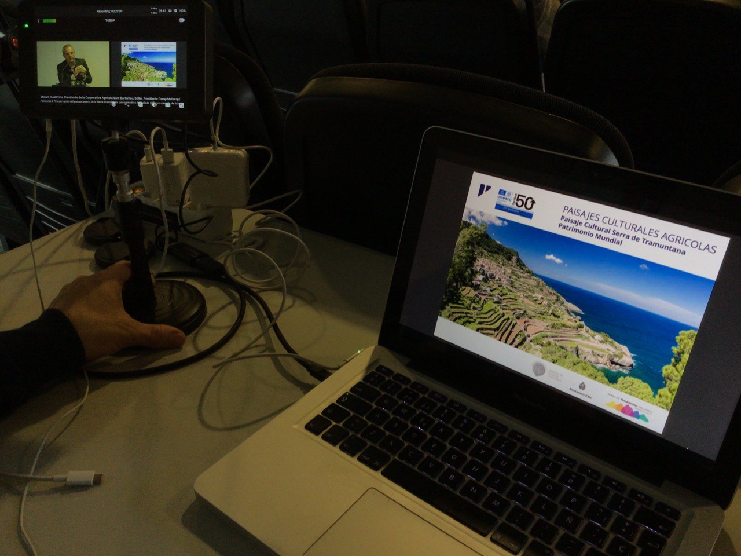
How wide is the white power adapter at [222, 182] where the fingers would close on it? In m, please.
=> Around 0.070 metres
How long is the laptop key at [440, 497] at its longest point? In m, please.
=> Around 0.094 metres
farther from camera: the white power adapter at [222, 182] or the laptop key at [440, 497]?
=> The white power adapter
